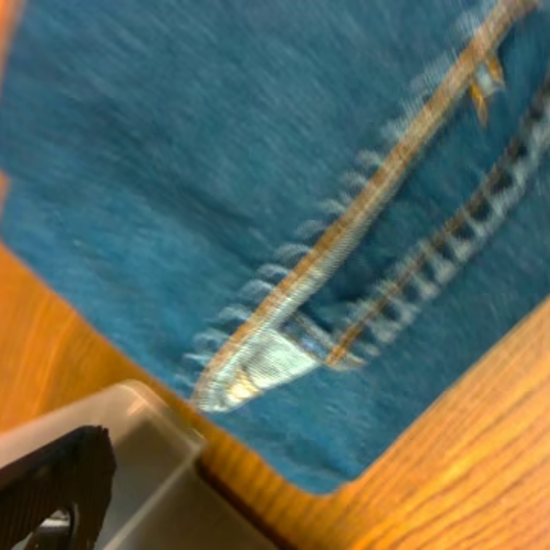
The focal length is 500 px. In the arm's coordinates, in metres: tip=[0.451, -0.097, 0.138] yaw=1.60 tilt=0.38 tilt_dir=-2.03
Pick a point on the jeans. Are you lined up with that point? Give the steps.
Jeans: pixel (321, 176)
Going straight down, the gripper lands at: (431, 305)
Offset right in the image ≈ -0.041 m
Offset up in the image ≈ 0.046 m
Image right, in the arm's axes = (cos(yaw), sin(yaw)) = (cos(1.60), sin(1.60)) = (-0.029, 1.000)
Image up, in the arm's axes = (-sin(yaw), cos(yaw)) = (-1.000, -0.029)
Move = offset right × image right + offset up × image up = -0.041 × (-0.029, 1.000) + 0.046 × (-1.000, -0.029) = (-0.045, -0.042) m
Goal = tip + move = (0.451, -0.097) + (-0.045, -0.042) = (0.406, -0.139) m
Length of the move = √((-0.045)² + (-0.042)²) = 0.062 m
Lined up (within 0.02 m)? 0.062 ≥ 0.02, so no
